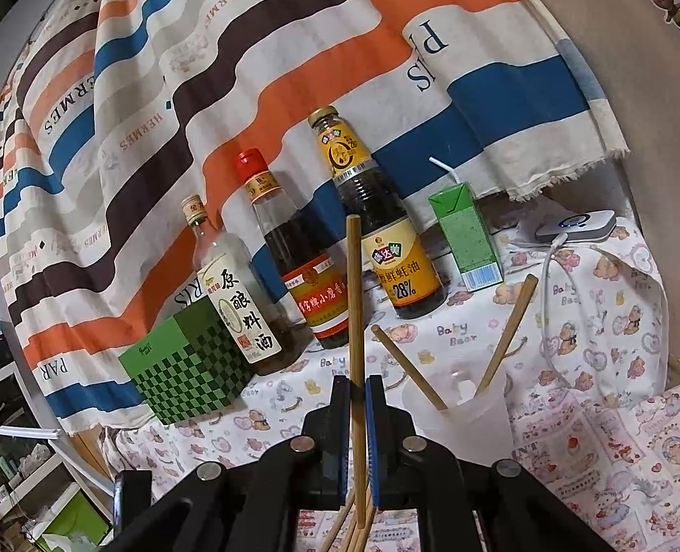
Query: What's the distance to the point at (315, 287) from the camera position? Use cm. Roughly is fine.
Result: 34 cm from the camera.
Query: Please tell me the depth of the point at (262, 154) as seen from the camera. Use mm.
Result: It's roughly 371 mm from the lens.
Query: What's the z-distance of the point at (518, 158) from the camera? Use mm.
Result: Somewhere near 208 mm.
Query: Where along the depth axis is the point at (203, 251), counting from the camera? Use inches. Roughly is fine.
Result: 14 in.
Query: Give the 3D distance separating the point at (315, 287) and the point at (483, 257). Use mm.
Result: The distance is about 181 mm.
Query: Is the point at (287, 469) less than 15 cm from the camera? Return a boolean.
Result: true
